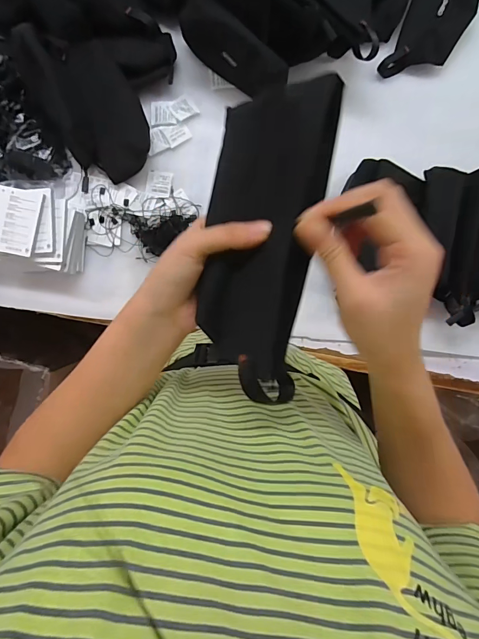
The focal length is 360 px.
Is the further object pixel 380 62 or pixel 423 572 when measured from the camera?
pixel 380 62

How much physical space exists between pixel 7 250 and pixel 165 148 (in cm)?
27.3

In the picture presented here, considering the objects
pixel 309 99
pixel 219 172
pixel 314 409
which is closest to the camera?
pixel 309 99

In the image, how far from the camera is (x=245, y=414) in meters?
0.303

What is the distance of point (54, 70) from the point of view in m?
0.491

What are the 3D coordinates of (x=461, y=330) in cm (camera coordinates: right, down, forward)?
(34.0, 1.5, 55.0)

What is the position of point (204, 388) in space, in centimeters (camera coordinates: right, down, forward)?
(-3.2, 6.3, 34.7)

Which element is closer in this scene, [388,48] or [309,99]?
[309,99]

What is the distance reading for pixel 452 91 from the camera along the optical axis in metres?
0.537

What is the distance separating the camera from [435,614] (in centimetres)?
19.5

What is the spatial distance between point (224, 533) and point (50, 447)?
6.60 inches

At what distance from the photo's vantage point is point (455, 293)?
0.485m

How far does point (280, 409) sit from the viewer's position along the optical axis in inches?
12.25

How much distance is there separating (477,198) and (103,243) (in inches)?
21.34

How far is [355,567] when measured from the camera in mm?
202

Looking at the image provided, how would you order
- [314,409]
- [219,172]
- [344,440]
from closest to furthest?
1. [219,172]
2. [344,440]
3. [314,409]

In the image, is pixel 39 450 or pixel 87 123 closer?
pixel 39 450

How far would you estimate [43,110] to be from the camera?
0.530 metres

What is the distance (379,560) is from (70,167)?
0.616 meters

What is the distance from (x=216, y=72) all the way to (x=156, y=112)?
11.3 cm

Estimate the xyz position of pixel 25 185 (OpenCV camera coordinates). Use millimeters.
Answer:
(-328, -208, 552)

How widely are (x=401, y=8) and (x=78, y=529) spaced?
2.485 feet

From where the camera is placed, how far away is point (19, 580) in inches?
7.10
